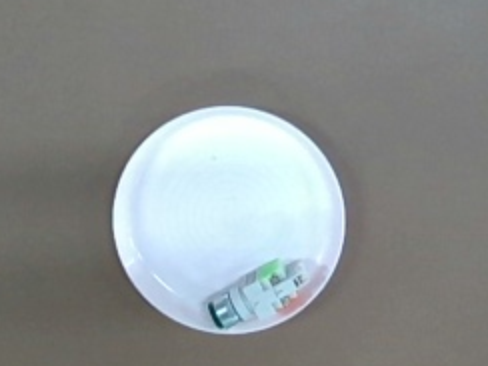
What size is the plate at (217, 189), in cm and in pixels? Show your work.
Actual span ~ 18.6 cm
Opposite edges: (113, 221), (347, 221)
Span in pixels = 347 - 113 = 234 px
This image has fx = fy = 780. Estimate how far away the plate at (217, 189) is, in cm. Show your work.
Depth = focal length * actual span / span in pixels = 780 * 18.6 / 234 = 62.0 cm
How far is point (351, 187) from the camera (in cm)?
62.4
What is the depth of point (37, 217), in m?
0.631
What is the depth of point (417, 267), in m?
0.632
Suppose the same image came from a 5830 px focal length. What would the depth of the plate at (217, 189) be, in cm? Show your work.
Depth = focal length * actual span / span in pixels = 5830 * 18.6 / 234 = 463.4 cm
